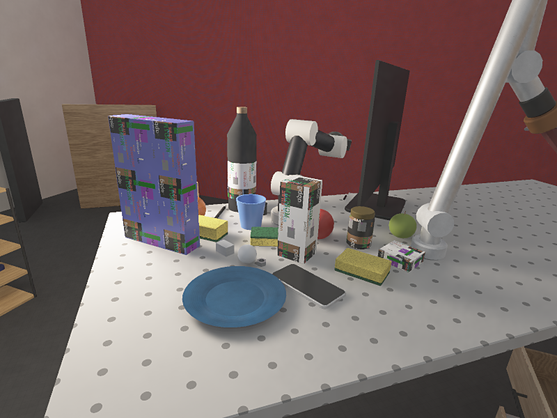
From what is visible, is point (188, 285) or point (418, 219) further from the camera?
point (418, 219)

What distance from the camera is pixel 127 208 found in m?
0.820

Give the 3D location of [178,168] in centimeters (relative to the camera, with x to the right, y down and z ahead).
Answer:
(-21.1, -8.5, 71.4)

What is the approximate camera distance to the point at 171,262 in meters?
0.752

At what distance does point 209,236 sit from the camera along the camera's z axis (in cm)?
85.5

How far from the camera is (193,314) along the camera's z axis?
1.870ft

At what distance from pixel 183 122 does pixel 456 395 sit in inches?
65.72

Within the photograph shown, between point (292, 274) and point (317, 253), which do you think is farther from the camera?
point (317, 253)

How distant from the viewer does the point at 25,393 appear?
1466 millimetres

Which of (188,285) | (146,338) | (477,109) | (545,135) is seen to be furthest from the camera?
(545,135)

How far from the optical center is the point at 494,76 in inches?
26.64

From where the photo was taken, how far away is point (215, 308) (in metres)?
0.604

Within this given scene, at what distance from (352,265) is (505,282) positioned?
13.19 inches

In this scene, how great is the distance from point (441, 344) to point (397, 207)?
62.1 cm

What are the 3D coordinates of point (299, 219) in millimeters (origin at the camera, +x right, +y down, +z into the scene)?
(46, 24, 738)

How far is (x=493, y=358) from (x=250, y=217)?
1.649 meters

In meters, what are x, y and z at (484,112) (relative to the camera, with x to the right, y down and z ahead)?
(0.426, -0.200, 0.699)

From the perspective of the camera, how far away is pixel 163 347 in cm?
51.7

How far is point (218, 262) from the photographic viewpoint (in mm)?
760

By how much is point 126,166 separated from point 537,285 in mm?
942

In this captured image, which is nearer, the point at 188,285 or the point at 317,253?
the point at 188,285

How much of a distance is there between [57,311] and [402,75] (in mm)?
2172

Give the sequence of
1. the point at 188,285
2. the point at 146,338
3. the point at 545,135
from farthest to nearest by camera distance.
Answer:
the point at 545,135, the point at 188,285, the point at 146,338
